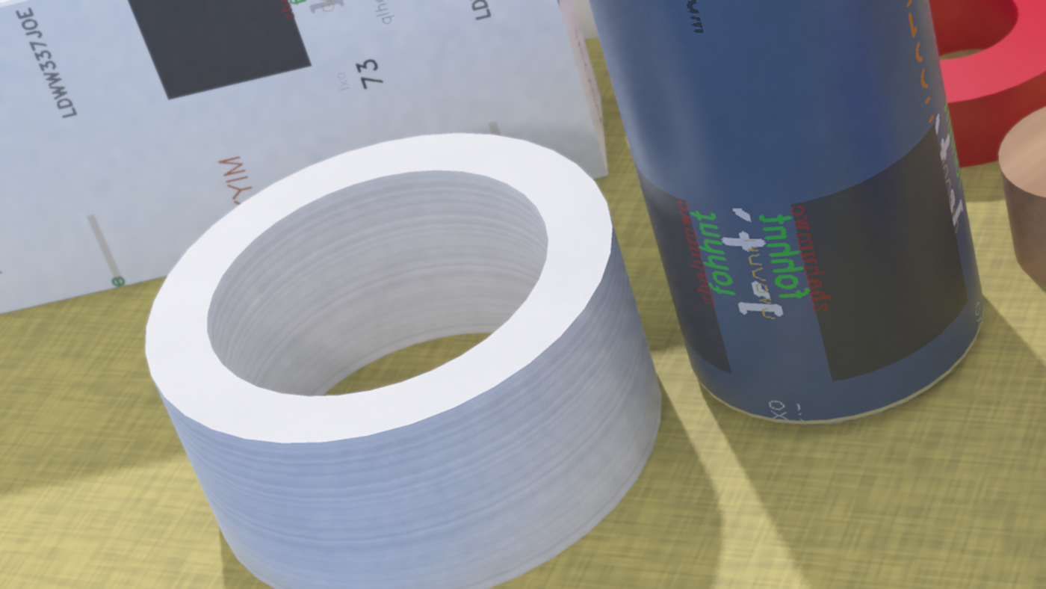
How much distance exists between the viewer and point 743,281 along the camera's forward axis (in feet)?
1.68

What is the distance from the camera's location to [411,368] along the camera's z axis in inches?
23.14

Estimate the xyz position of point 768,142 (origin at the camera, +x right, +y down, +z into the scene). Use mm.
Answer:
(48, -29, 486)

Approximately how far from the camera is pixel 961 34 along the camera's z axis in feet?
2.06

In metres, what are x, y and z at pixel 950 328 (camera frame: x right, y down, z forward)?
(0.090, 0.007, 0.528)

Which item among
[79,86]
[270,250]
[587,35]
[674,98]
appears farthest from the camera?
[587,35]

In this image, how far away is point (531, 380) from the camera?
50.2cm

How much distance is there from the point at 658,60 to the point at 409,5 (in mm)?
128

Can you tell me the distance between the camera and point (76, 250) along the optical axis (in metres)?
0.64

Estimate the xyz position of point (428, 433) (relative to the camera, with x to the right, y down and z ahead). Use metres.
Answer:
(-0.019, 0.027, 0.496)

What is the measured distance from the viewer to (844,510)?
514mm

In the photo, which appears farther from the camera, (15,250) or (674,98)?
(15,250)

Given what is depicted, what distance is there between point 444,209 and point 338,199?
0.02 meters

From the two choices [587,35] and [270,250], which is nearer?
[270,250]

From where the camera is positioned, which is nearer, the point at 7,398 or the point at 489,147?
the point at 489,147

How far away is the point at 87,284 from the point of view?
644 millimetres

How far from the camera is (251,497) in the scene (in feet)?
1.70

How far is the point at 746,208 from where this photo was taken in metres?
0.50

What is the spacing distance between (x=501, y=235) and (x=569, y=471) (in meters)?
0.07

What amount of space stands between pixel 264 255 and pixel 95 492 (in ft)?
0.23

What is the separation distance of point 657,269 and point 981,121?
8.3 centimetres

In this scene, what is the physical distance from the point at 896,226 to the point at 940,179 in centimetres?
1.5

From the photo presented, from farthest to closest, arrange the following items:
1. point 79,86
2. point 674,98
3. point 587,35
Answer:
point 587,35, point 79,86, point 674,98
